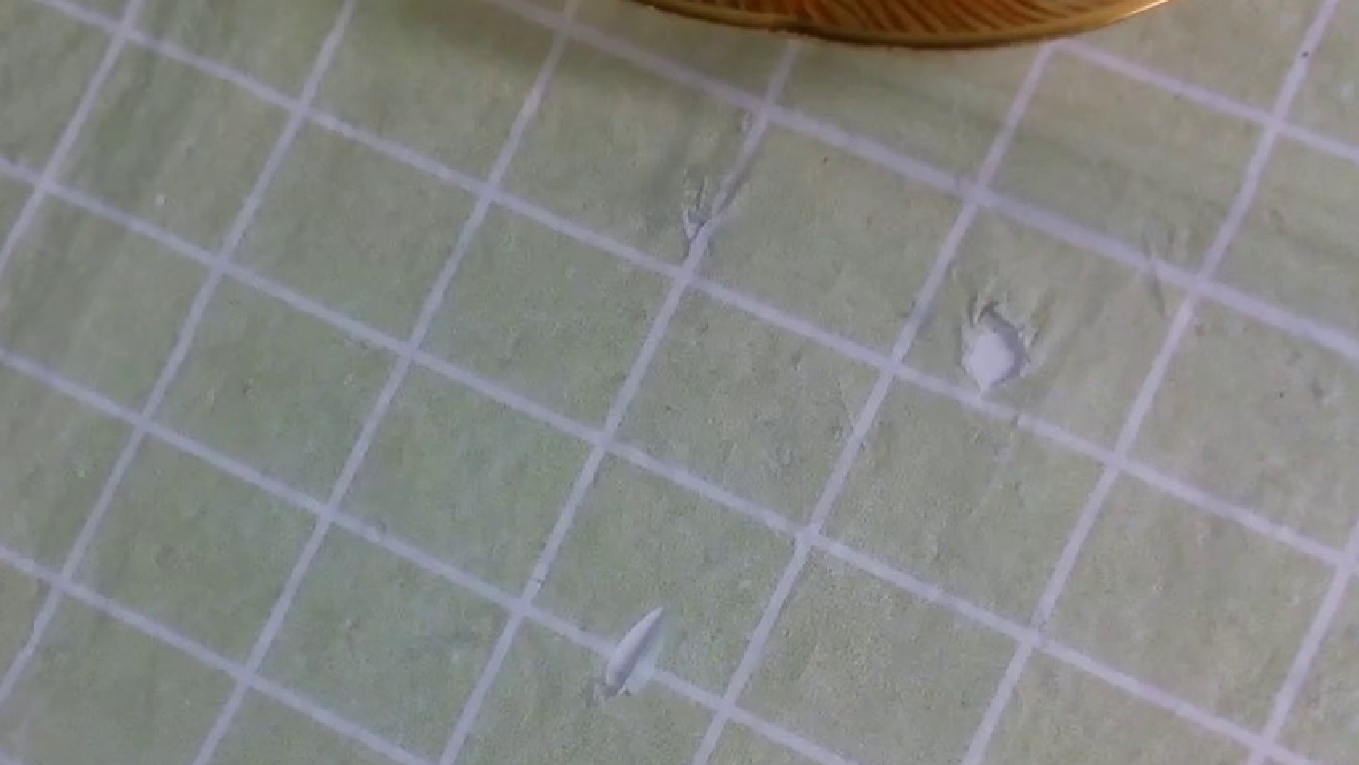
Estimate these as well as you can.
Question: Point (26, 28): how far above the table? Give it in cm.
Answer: Approximately 0.0cm

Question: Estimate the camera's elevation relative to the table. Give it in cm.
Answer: Approximately 31.2cm

